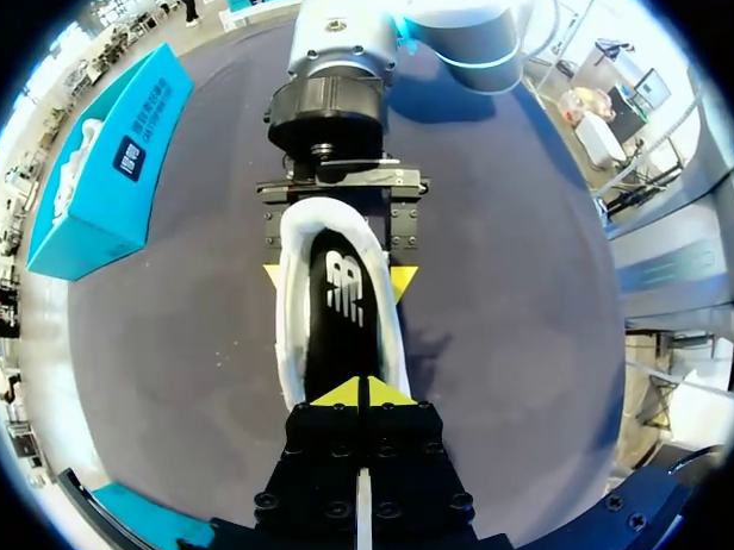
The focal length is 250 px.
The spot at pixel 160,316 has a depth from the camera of 22.3 cm.
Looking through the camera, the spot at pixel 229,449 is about 19.6 cm away.
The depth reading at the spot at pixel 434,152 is 26.0 cm.
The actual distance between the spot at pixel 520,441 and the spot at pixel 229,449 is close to 32.3 cm.
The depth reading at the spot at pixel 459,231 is 24.2 cm.
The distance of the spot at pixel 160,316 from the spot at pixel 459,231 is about 35.2 cm.
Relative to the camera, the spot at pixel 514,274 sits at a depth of 23.3 cm.
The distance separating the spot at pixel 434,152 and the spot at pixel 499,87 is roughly 12.2 cm.
